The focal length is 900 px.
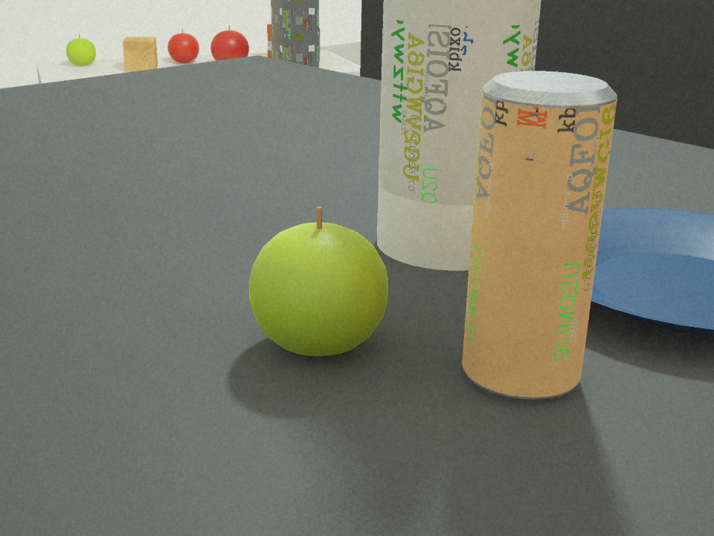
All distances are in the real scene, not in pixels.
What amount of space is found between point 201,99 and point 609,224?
1.714 feet

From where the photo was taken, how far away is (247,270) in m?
0.520

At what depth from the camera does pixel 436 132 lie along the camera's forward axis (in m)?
0.496

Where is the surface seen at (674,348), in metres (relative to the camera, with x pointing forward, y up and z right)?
(0.439, -0.039, 0.154)

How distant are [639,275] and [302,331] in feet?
0.722

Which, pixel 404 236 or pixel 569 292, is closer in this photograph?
pixel 569 292

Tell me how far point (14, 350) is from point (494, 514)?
24.0 centimetres

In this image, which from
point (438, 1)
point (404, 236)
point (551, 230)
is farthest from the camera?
point (404, 236)

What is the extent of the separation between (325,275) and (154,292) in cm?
13.8

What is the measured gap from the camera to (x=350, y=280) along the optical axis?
0.394 metres

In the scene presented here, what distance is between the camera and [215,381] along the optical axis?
1.316 ft

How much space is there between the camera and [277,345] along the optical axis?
435 millimetres

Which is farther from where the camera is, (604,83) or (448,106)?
(448,106)

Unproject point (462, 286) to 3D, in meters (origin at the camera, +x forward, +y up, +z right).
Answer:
(0.505, -0.010, 0.059)

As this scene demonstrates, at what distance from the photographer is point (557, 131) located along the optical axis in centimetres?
34.0

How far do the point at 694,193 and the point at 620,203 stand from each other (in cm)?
6.9

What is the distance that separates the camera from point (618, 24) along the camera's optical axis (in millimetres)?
1050

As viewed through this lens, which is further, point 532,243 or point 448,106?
point 448,106

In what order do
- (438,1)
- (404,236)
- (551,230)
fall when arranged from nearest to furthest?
(551,230)
(438,1)
(404,236)

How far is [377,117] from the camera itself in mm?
885

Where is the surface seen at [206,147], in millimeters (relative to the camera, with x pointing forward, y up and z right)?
(767, 102, -128)

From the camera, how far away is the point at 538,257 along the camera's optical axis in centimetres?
36.0

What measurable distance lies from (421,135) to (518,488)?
0.230m
